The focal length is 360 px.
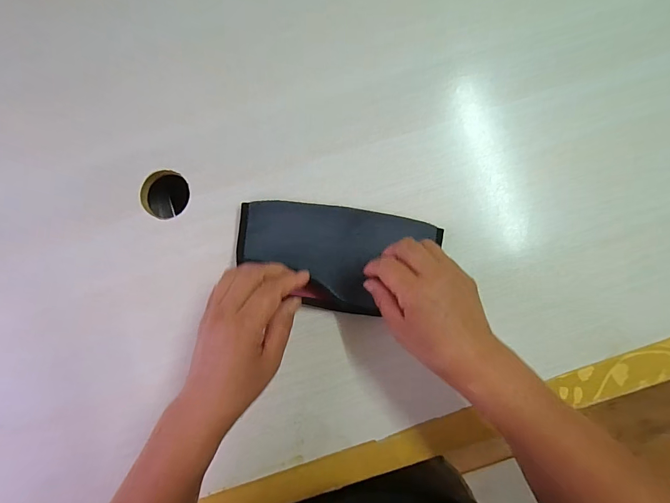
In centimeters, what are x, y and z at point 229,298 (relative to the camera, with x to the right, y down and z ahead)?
(-8.8, 3.9, 30.4)

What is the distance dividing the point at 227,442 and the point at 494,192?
0.398 m

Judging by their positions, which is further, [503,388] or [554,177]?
[554,177]

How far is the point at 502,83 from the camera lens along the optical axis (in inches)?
16.17

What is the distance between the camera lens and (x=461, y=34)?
1.413 feet

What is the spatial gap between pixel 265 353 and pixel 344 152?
0.234 metres

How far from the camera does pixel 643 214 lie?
0.415 meters

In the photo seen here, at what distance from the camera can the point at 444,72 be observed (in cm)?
42.0

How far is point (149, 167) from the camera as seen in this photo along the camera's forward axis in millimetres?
408

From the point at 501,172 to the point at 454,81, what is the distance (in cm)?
11.8

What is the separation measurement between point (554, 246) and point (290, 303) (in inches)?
11.82

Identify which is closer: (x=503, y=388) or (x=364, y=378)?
(x=503, y=388)

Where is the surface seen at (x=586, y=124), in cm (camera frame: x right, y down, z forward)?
(28.6, -14.5, 41.4)

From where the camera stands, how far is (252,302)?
0.301m

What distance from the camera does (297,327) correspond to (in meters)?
0.393

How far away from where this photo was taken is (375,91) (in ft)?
1.361

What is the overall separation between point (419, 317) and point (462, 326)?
1.40 inches

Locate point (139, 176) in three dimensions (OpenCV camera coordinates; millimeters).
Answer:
(-215, -82, 402)

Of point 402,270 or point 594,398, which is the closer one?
point 402,270

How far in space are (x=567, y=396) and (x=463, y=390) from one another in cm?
18.5

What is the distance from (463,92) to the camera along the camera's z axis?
0.412 meters
